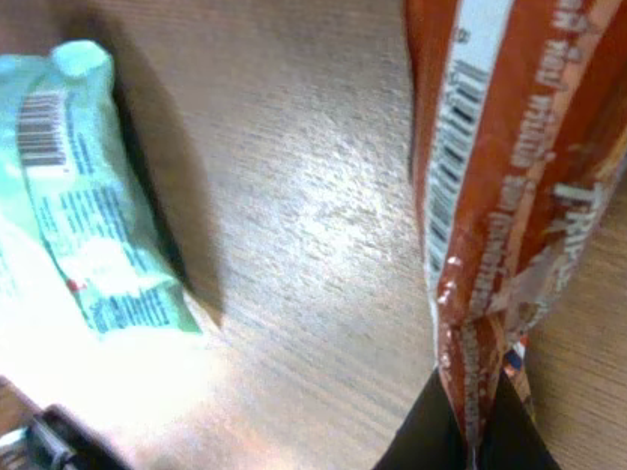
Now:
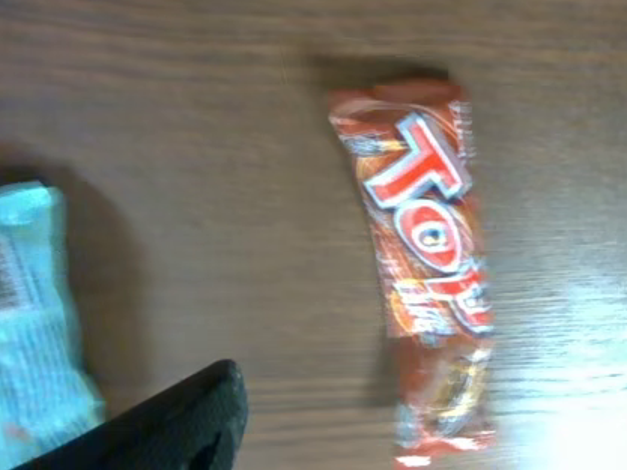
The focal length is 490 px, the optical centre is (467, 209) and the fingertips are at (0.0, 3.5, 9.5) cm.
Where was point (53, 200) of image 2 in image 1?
[103, 61]
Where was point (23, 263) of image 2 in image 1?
[69, 121]
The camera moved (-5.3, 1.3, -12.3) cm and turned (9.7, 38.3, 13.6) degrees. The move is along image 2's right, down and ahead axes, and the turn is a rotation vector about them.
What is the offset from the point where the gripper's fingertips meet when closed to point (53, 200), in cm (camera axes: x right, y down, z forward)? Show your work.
In image 1: (103, 61)
Lens distortion: small
With the camera's turn undone = (103, 61) rotated by (-9.7, -38.3, -13.6) degrees = (-1379, 301)
Shift in x = -1379 - 53 = -1432 px
Pixels from centre = -1379 - 467 = -1846 px
Depth = (focal length * move right - pixels from centre * move ahead) / shift = (490 * (-5.3) - (-1846) * (-12.3)) / (-1432) = (-2597 - 22705.8) / (-1432) = -25302.8 / (-1432) = 17.7 cm
Right of the camera ~ -15.2 cm
Down from the camera ~ -0.3 cm
Offset = (right, down, depth) - fingertips = (-15.2, -0.3, 17.7) - (0.0, 3.5, 9.5) = (-15.2, -3.8, 8.2) cm
If I closed now, would that point be between the fingertips? no
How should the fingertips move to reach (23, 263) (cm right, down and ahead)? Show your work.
In image 1: (69, 121)
Lens distortion: small
With the camera's turn undone = (69, 121) rotated by (-9.7, -38.3, -13.6) degrees = (-1772, 548)
Shift in x = -1772 - 23 = -1795 px
Pixels from centre = -1772 - 467 = -2239 px
Depth = (focal length * move right - pixels from centre * move ahead) / shift = (490 * (-5.3) - (-2239) * (-12.3)) / (-1795) = (-2597 - 27539.7) / (-1795) = -30136.7 / (-1795) = 16.8 cm
Right of the camera ~ -15.5 cm
Down from the camera ~ 1.9 cm
Offset = (right, down, depth) - fingertips = (-15.5, 1.9, 16.8) - (0.0, 3.5, 9.5) = (-15.5, -1.6, 7.3) cm
If I closed now, would that point be between the fingertips? no
